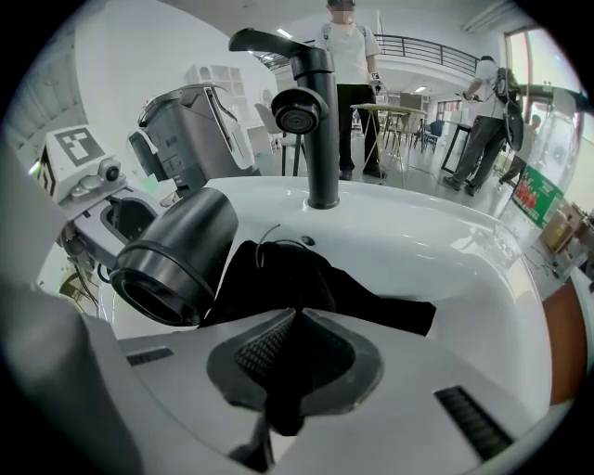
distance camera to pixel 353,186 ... 20.5 cm.
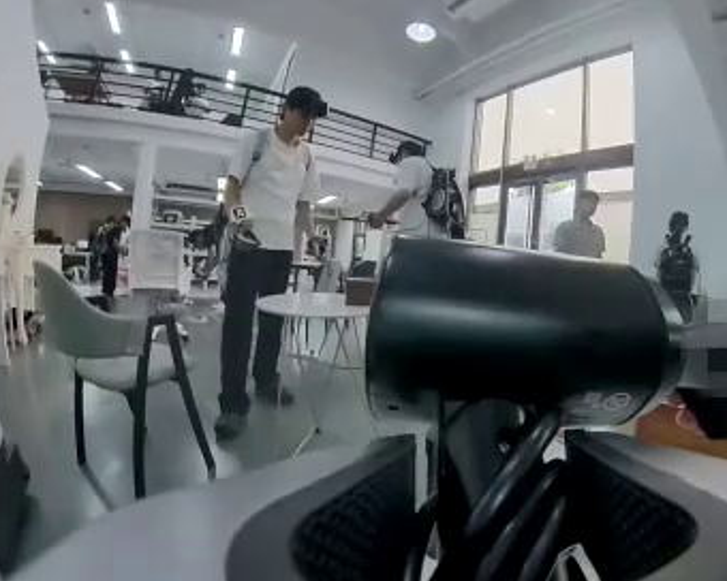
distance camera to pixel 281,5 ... 420.5 cm.
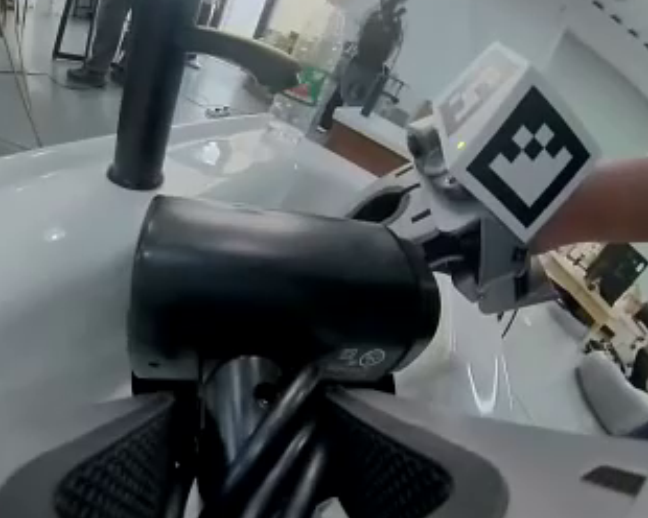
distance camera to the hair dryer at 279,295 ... 10.5 cm.
